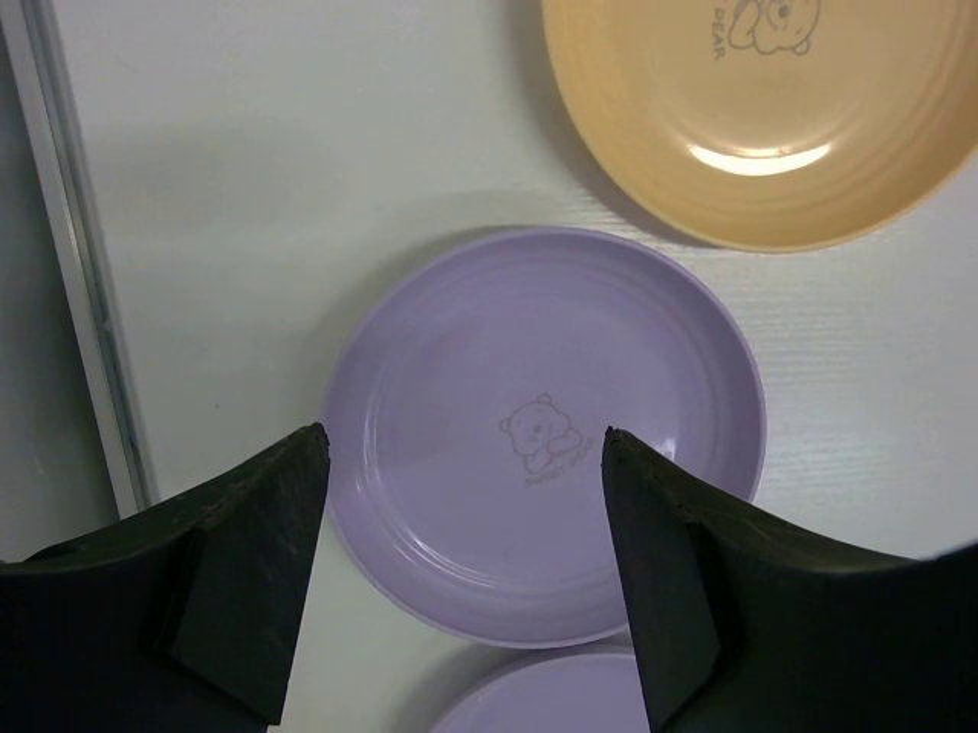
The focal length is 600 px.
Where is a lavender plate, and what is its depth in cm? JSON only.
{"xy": [477, 390], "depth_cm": 27.4}
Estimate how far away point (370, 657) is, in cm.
31.2
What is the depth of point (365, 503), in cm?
27.4
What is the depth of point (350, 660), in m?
0.312
